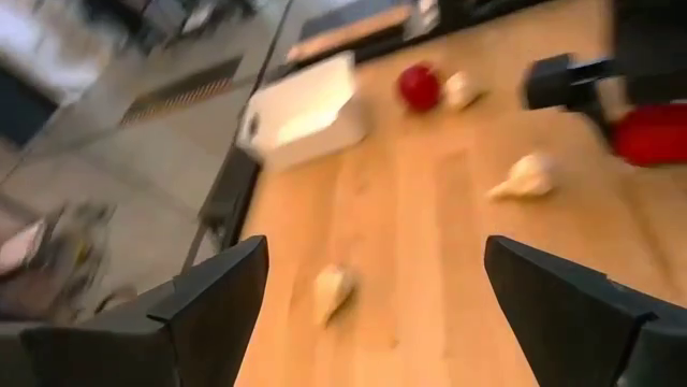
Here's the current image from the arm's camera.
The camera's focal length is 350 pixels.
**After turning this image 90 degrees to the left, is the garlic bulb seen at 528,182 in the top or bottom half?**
Top.

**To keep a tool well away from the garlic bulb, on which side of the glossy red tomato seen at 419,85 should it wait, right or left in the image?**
Left.

